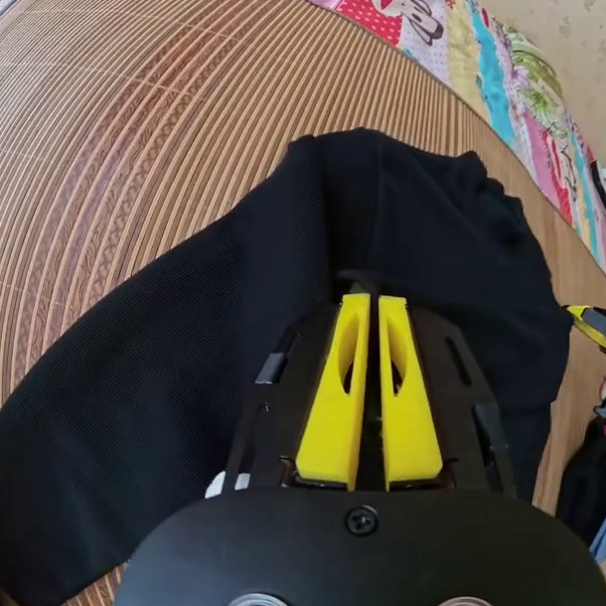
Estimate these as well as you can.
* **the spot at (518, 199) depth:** 30 centimetres
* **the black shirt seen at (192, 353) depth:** 17 centimetres
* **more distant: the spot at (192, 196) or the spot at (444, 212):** The spot at (444, 212)
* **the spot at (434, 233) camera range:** 23 centimetres
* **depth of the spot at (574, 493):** 30 centimetres
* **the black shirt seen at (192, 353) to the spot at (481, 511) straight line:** 16 centimetres
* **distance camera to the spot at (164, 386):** 16 centimetres
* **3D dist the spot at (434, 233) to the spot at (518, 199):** 21 centimetres
